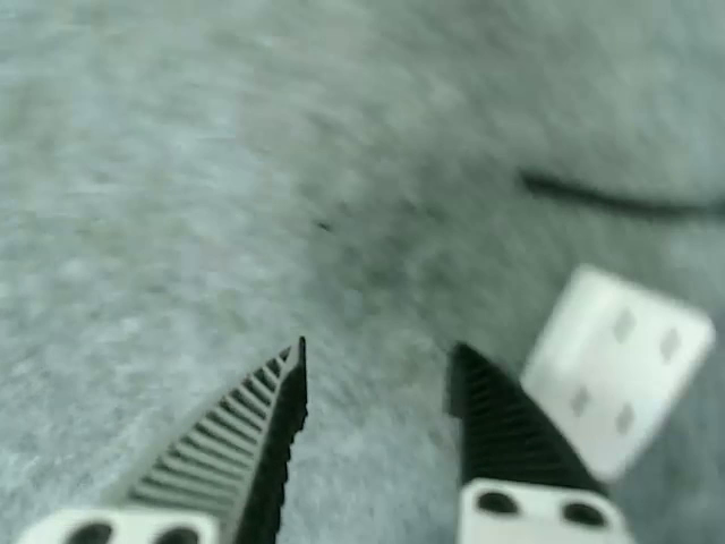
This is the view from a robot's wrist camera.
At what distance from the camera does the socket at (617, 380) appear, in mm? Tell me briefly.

Close to 145 millimetres.

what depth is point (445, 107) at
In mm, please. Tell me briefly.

About 143 millimetres.

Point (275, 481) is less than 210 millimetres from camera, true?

Yes.

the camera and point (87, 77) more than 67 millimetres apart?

Yes.

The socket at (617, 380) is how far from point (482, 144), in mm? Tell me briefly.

Estimated: 76 millimetres.

